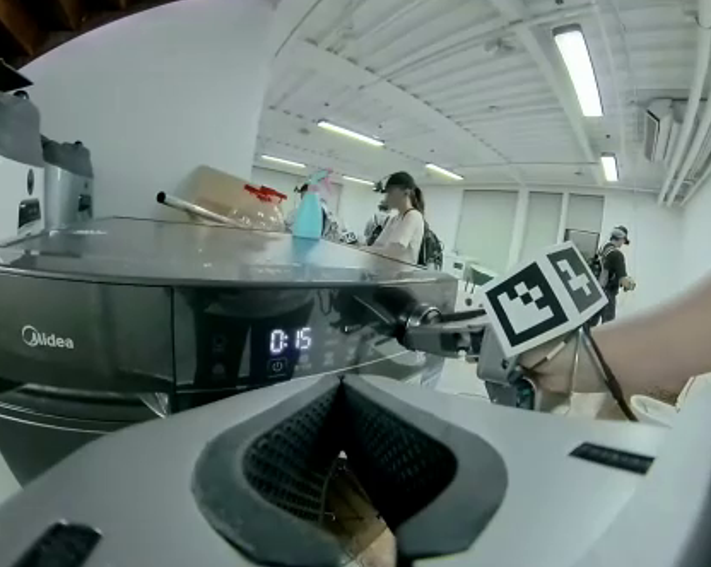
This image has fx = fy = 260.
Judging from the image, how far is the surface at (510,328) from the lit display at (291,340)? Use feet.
Approx. 0.6 feet.
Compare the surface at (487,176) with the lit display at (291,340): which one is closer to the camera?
The lit display at (291,340).
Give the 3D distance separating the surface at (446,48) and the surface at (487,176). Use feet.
Approx. 11.8 feet.
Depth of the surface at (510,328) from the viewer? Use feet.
Approx. 0.6 feet.
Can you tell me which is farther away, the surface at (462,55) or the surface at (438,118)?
The surface at (438,118).
